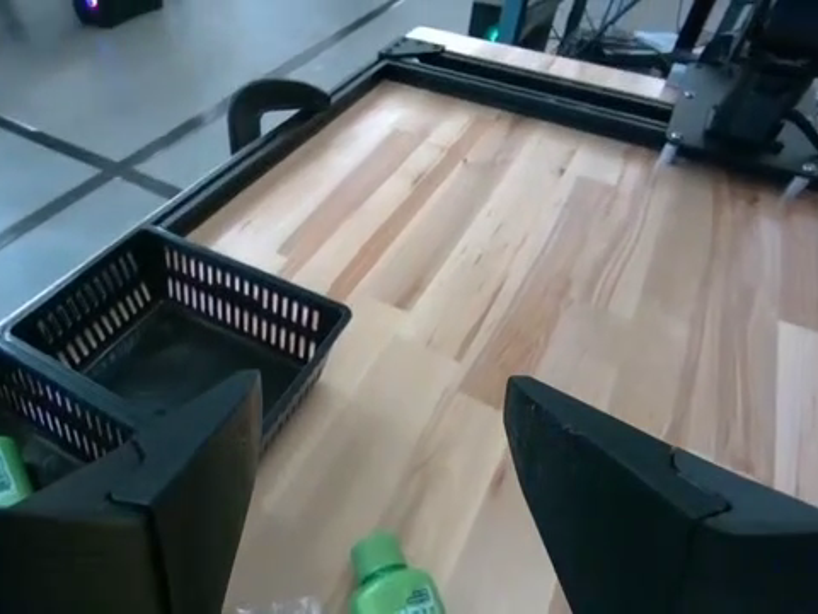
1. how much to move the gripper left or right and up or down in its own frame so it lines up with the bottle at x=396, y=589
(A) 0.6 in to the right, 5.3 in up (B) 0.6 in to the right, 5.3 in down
B
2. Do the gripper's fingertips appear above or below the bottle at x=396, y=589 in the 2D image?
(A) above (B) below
A
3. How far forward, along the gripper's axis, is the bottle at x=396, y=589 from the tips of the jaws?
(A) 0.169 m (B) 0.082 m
B
